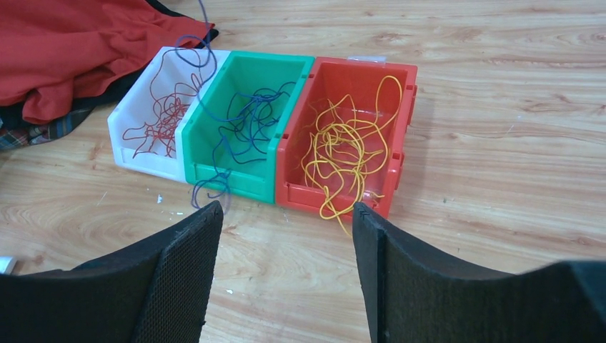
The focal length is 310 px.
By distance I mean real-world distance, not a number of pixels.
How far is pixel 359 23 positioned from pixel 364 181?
32.3 centimetres

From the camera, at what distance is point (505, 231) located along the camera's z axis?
0.307m

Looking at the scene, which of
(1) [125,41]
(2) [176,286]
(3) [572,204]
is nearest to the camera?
(2) [176,286]

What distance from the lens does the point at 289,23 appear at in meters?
0.553

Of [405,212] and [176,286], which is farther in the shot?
[405,212]

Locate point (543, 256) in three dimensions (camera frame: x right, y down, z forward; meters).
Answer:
(0.232, 0.083, 0.289)

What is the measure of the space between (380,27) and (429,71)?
0.128 meters

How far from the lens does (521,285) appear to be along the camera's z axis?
0.134 ft

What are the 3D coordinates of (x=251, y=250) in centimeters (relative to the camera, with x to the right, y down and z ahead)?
(-5.6, 9.2, 34.9)

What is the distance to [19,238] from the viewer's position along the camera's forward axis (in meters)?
0.424

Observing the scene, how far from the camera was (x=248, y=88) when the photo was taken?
45.0 cm

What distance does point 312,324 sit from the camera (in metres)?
0.299

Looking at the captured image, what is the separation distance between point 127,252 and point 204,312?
48mm

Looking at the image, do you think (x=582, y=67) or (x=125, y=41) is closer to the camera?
(x=582, y=67)

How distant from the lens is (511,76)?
40.2cm

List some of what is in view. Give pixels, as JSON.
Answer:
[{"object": "red bin", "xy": [343, 136]}]

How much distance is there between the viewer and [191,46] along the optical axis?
55.2 centimetres

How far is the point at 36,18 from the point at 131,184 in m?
0.345
